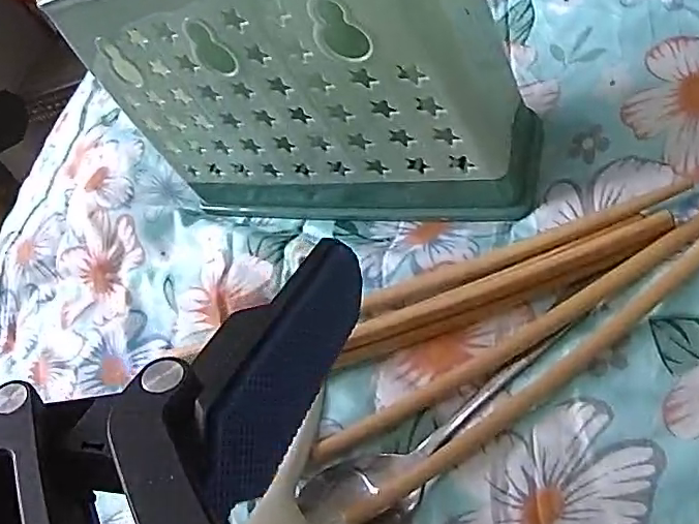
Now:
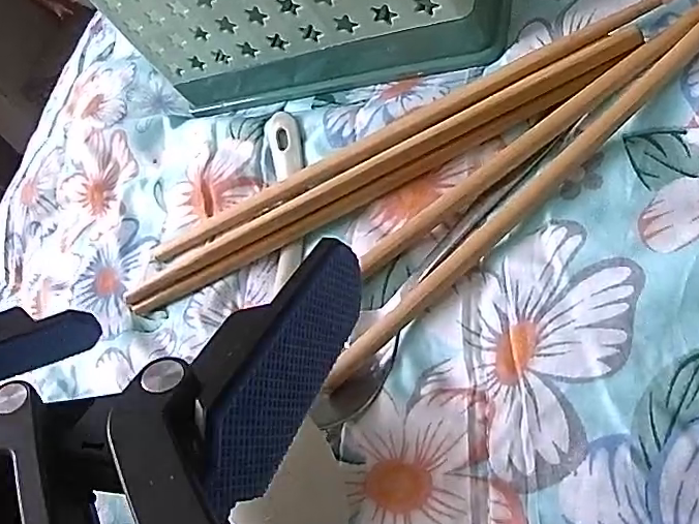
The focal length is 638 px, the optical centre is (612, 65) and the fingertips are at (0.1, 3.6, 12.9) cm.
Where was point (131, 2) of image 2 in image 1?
[151, 105]
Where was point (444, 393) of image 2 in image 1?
out of view
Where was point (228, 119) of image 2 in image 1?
[244, 231]
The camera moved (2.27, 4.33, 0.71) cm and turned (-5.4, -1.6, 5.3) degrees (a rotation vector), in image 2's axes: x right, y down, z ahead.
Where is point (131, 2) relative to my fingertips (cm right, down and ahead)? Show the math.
Same point in image 1: (151, 105)
Lens distortion: too large to triangulate
Estimated depth ≈ 22.5 cm
Right of the camera ≈ -21.5 cm
Down from the camera ≈ -2.8 cm
From the fingertips = (right, down, depth) - fingertips = (-21.5, -2.8, 22.5) - (0.1, 3.6, 12.9) = (-21.6, -6.4, 9.6) cm
Between the fingers? no
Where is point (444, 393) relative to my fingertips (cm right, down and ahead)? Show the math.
Same point in image 1: out of view, so can't triangulate
Estimated depth ≈ 16.4 cm
Right of the camera ≈ -4.9 cm
Down from the camera ≈ 9.6 cm
From the fingertips = (right, down, depth) - fingertips = (-4.9, 9.6, 16.4) - (0.1, 3.6, 12.9) = (-5.0, 6.0, 3.5) cm
Between the fingers? no
